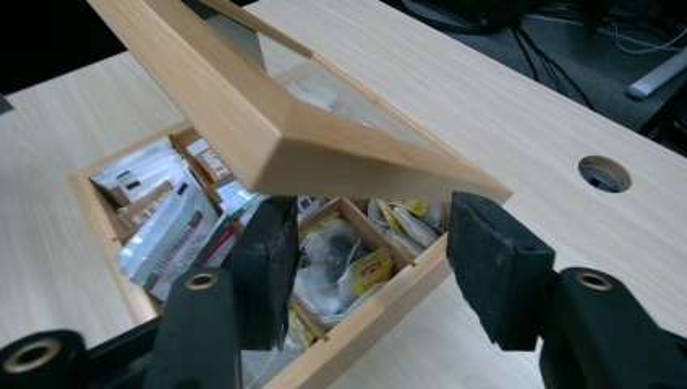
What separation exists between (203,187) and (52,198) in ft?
0.642

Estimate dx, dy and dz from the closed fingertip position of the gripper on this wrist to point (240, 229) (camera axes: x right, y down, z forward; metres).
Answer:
(-0.077, 0.017, 0.124)

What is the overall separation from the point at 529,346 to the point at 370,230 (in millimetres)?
166

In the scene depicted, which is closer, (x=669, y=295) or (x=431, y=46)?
(x=669, y=295)

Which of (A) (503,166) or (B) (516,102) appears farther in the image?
(B) (516,102)

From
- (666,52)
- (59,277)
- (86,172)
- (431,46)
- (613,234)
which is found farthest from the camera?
(666,52)

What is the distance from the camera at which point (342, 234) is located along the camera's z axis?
253mm

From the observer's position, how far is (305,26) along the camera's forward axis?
0.532 meters

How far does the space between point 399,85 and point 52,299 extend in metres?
0.414

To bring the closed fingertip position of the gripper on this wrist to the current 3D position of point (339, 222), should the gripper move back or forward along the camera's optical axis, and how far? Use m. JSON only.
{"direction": "forward", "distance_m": 0.143}

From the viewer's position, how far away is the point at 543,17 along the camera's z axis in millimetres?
1738

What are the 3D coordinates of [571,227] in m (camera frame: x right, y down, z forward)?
(0.210, 0.031, 0.322)

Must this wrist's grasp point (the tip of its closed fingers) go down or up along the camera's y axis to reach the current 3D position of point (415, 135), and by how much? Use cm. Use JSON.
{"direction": "up", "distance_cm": 5.4}

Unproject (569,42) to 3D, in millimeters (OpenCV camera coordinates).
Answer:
(1041, -695, 1604)

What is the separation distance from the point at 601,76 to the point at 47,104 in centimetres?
181.1

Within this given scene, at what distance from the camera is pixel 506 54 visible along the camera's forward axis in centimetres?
156.0

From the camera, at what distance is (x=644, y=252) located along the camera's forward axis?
12.08 inches

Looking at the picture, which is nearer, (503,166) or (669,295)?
(669,295)

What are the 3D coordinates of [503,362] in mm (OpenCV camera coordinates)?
(117, 123, 255)

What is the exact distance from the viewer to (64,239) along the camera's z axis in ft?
1.048

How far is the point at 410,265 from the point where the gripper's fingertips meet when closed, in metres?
0.118

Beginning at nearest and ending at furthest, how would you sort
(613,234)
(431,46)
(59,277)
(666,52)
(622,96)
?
(59,277), (613,234), (431,46), (622,96), (666,52)

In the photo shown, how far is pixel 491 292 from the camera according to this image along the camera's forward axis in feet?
0.250

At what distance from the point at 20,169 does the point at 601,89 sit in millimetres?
1778

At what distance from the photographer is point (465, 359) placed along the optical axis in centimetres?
25.7

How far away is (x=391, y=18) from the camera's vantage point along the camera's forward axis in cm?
54.3

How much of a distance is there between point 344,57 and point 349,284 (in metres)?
0.357
